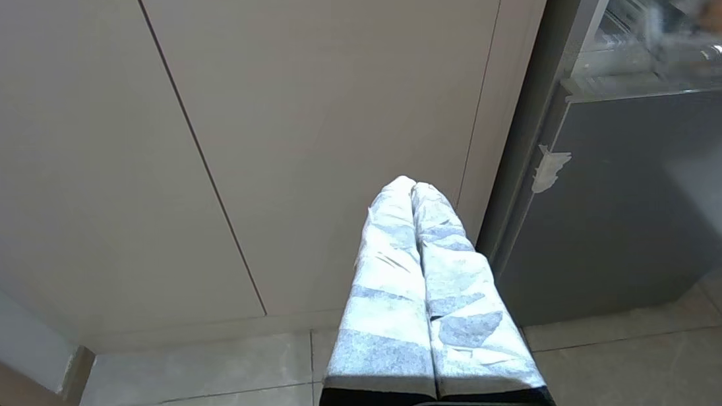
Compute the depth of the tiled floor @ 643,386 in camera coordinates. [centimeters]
111.3cm
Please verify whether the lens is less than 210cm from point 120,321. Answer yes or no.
yes
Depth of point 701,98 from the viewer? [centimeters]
65.5cm
